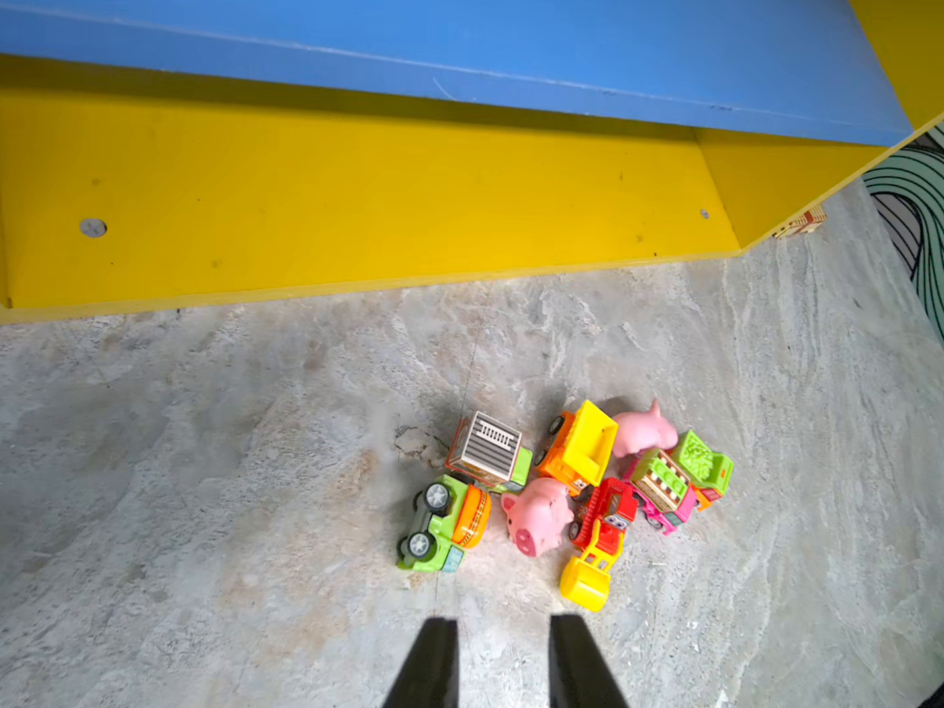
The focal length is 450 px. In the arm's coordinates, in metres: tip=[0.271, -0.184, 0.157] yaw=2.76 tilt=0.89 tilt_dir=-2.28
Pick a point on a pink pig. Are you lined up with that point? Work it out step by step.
Pink pig: at (540, 514)
Spot straight below the gripper: (391, 595)
Offset right in the picture ≈ 0.067 m
Offset up in the picture ≈ 0.037 m
Picture right, in the arm's axes = (cos(yaw), sin(yaw)) = (cos(2.76), sin(2.76)) = (-0.928, 0.372)
Picture up, in the arm's axes = (-sin(yaw), cos(yaw)) = (-0.372, -0.928)
Move = offset right · picture right + offset up · picture up = 0.067 · (-0.928, 0.372) + 0.037 · (-0.372, -0.928) = (-0.076, -0.009) m
New position = tip + move = (0.271, -0.184) + (-0.076, -0.009) = (0.195, -0.193) m
Distance to move = √((-0.076)² + (-0.009)²) = 0.077 m
Lined up (within 0.02 m)? 0.077 ≥ 0.02, so no
